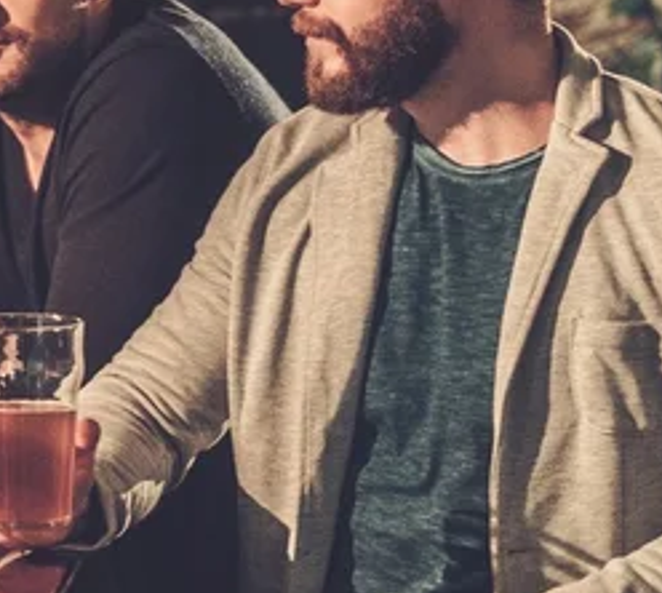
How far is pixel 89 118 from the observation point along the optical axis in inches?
113

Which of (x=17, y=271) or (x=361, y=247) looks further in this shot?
(x=17, y=271)

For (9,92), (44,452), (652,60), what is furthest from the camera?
(652,60)

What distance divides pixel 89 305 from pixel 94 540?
47cm

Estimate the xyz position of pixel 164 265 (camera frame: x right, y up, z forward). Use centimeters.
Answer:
(-19, 4, 280)

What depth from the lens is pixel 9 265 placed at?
3.07 meters

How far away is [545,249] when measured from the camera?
2272 millimetres

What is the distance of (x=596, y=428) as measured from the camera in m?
2.26

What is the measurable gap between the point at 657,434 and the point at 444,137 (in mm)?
379

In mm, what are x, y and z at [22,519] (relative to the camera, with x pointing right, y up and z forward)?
(-289, -209, 2276)

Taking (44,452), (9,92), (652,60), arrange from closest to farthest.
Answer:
(44,452) < (9,92) < (652,60)

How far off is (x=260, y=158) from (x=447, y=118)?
21 centimetres

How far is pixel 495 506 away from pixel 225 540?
0.80 metres

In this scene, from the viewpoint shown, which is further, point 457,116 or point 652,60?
point 652,60

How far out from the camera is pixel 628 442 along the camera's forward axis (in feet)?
7.42

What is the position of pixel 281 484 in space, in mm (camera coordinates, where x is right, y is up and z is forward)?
(-48, -185, 2391)

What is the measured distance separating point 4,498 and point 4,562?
107 mm

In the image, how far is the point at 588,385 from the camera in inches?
89.1

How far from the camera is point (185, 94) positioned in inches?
114

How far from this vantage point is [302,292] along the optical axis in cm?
243

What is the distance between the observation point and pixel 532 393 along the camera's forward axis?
2.28 m

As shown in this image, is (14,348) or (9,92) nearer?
(14,348)

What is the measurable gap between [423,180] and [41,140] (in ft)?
2.35
